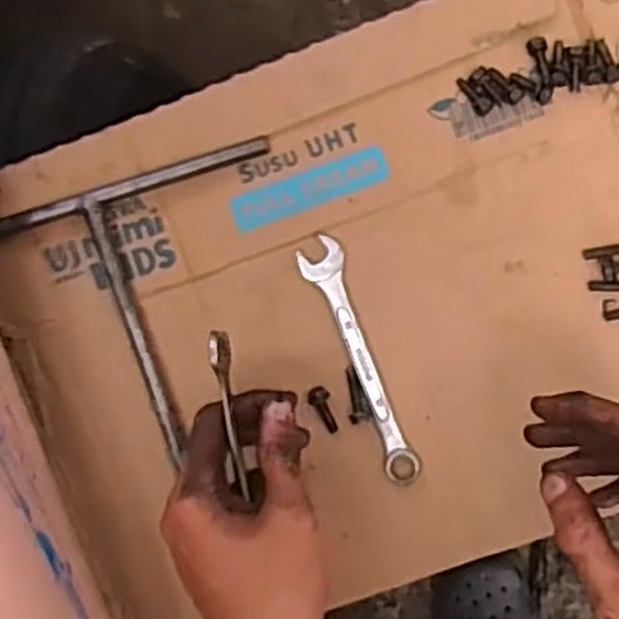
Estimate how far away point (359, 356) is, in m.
0.47
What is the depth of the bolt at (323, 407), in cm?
46.8
